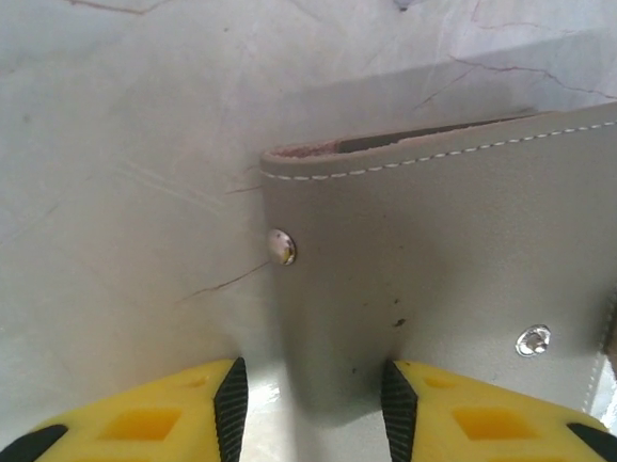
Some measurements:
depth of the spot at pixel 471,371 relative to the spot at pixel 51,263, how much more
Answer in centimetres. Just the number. 3.3
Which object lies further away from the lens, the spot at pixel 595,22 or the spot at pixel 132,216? spot at pixel 595,22
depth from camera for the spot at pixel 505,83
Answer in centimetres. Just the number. 9.0
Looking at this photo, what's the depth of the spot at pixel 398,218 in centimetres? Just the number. 7.7
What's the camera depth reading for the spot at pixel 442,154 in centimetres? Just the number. 7.4
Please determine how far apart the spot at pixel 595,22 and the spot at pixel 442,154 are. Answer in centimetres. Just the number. 5.7
